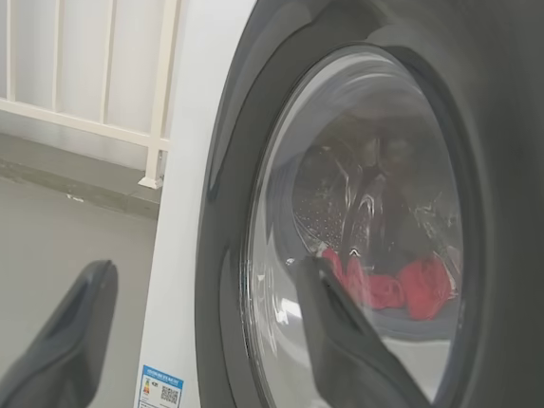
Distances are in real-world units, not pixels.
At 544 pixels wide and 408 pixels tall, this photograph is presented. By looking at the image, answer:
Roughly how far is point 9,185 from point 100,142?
0.33 metres

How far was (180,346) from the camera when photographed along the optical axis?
0.63m

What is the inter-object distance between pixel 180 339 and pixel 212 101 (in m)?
0.33

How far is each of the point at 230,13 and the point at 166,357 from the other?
1.514 feet

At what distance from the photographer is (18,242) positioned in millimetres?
1128

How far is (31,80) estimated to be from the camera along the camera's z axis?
1.33m

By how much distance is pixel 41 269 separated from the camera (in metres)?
1.04

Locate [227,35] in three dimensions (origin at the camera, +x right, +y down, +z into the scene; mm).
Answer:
(-47, -180, 487)

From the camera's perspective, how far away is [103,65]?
126.9 cm

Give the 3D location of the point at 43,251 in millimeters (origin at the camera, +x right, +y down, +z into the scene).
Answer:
(-582, 125, 1112)

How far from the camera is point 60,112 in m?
1.32

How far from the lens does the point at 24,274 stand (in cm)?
100.4

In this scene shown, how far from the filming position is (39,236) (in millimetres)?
1163

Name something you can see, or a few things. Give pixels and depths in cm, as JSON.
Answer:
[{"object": "white railing", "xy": [11, 9], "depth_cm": 123.0}, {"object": "blue sticker", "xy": [161, 398], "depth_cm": 66.8}]
